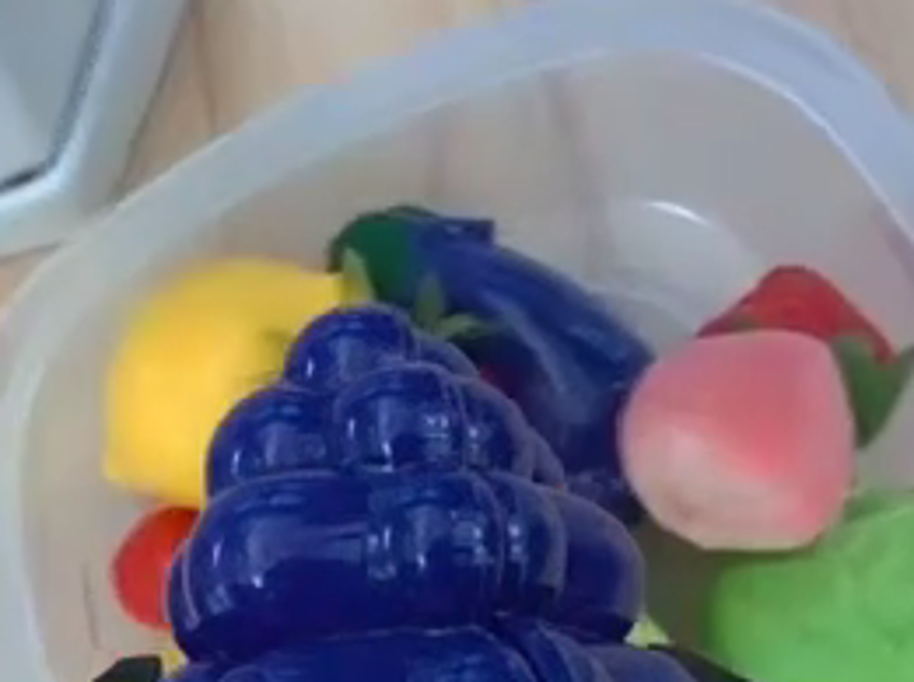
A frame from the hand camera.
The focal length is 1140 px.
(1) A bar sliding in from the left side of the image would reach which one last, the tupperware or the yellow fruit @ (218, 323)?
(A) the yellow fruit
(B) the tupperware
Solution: (B)
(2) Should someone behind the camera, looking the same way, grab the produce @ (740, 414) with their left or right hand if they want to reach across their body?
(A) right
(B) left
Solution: (B)
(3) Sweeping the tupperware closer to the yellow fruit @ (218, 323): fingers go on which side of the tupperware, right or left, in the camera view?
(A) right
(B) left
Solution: (A)
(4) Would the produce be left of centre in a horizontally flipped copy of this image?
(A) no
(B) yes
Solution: (B)
